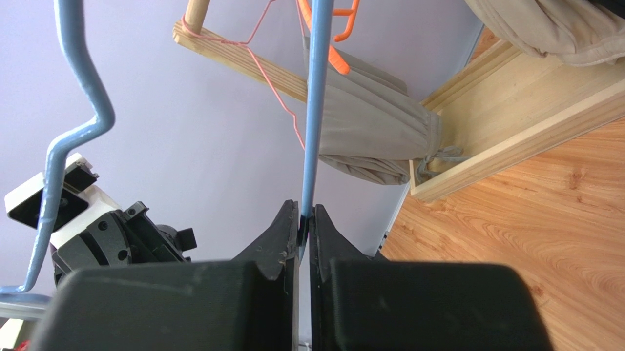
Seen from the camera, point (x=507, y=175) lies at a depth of 54.5cm.
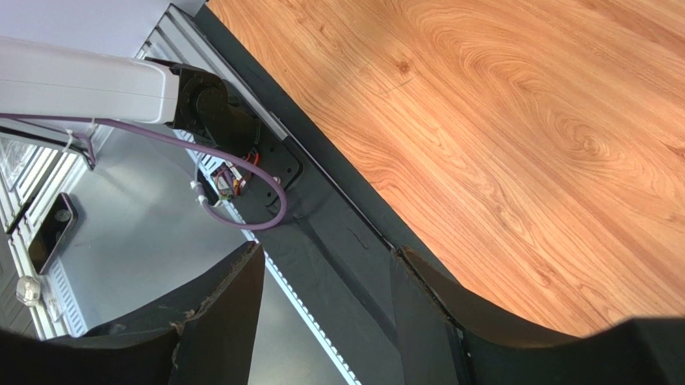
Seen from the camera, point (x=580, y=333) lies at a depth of 35.0cm.
